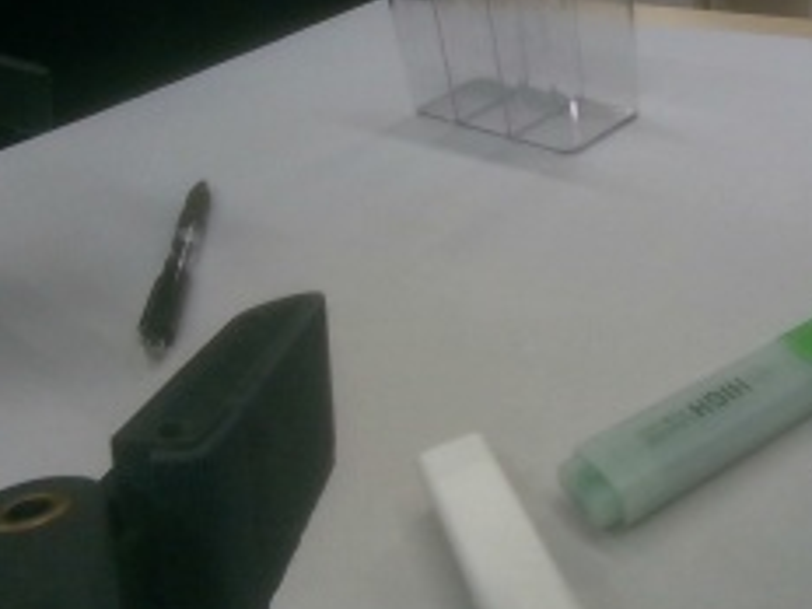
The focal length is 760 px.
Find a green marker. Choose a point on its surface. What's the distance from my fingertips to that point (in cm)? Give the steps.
Where the fingertips would meet: pixel (573, 335), depth ≈ 11.2 cm
Green marker: pixel (659, 453), depth ≈ 19.8 cm
Ahead = object depth - fingertip depth = 19.8 - 11.2 = 8.6 cm
Right of the fingertips ≈ 2.9 cm
Down from the fingertips ≈ 3.6 cm
Total distance = sqrt(ahead^2 + right^2 + down^2) = sqrt(8.6^2 + 2.9^2 + 3.6^2) = 9.8 cm
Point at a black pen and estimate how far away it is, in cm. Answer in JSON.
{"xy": [166, 299], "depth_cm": 31.0}
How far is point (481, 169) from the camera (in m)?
0.380
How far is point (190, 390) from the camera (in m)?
0.076
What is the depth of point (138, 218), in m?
0.389
